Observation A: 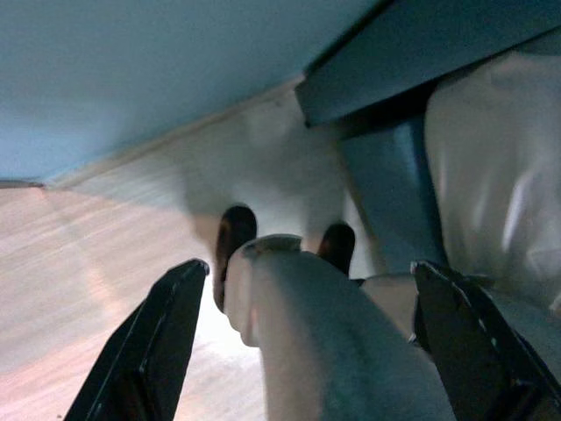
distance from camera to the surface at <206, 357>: 698 mm
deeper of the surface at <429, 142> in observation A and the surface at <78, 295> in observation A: The surface at <78, 295> in observation A
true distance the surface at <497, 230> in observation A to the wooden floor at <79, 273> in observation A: 636 mm
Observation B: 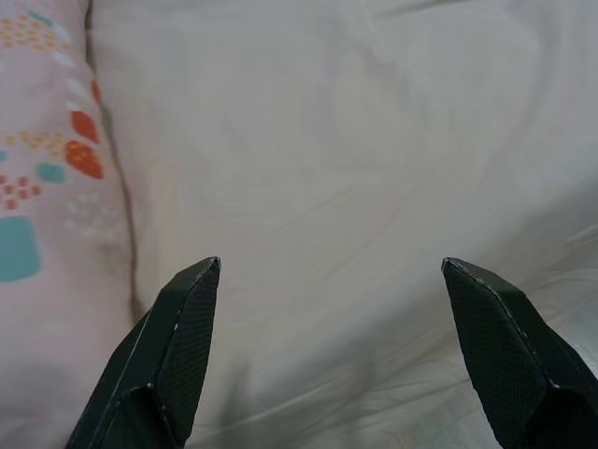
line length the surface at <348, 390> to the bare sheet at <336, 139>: 185 mm
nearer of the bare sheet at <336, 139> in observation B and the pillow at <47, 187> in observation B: The pillow
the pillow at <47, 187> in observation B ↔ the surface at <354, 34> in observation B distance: 283 mm
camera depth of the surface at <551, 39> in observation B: 289 mm
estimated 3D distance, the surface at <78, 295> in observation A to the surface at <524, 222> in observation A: 669 mm
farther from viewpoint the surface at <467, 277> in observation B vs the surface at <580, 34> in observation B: The surface at <580, 34> in observation B
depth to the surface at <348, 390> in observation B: 265 mm
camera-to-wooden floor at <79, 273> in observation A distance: 618 mm
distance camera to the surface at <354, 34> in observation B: 350 mm
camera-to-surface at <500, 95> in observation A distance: 328 mm
